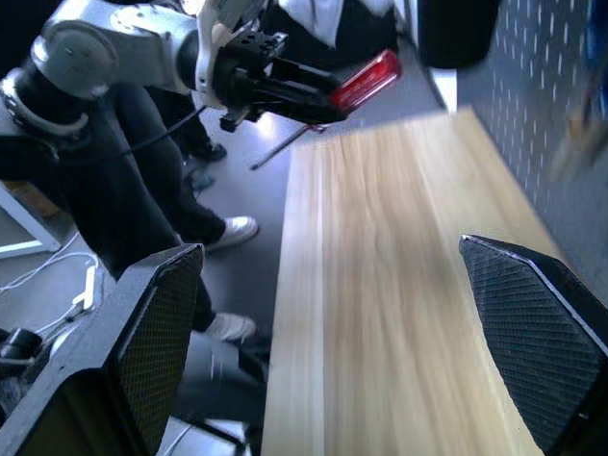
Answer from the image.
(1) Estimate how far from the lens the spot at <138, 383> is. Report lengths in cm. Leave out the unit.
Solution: 6.4
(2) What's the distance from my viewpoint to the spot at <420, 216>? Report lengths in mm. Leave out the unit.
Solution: 447
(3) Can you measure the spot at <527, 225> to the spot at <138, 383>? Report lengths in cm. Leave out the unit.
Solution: 42.5
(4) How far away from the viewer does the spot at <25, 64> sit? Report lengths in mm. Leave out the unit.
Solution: 315
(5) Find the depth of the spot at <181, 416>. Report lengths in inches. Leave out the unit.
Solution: 17.7
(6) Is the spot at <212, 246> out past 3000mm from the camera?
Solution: no
